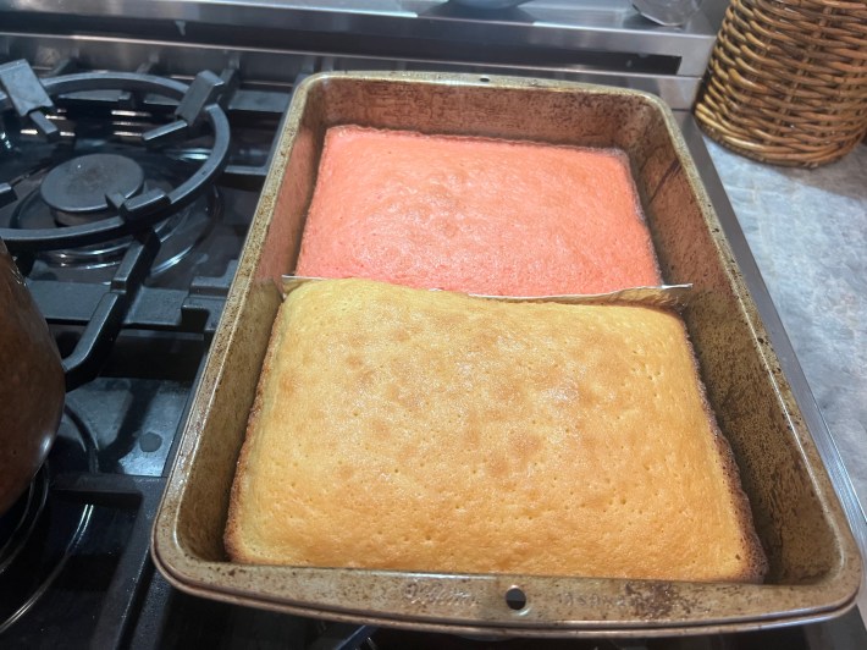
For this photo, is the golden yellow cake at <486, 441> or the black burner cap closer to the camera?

the golden yellow cake

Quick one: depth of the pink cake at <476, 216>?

485 mm

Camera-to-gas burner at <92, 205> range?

481 mm

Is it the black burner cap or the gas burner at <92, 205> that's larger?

the gas burner

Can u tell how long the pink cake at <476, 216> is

203 mm

